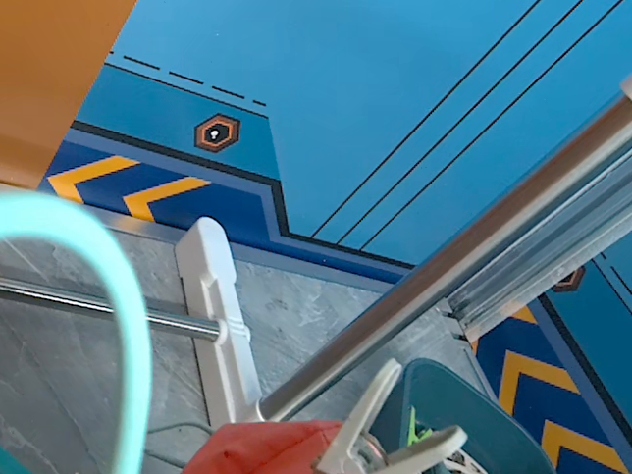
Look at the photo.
Please report the distance between the lens and the spot at (33, 53). (Unit: meters) -> ~0.489 m
Please report the distance between the lens and the spot at (298, 156). (Unit: meters) -> ~0.691 m
Please report the distance between the lens and the spot at (466, 103). (Unit: meters) -> ~0.710 m
Please report the distance between the lens and the spot at (371, 102). (Unit: meters) -> ~0.667 m
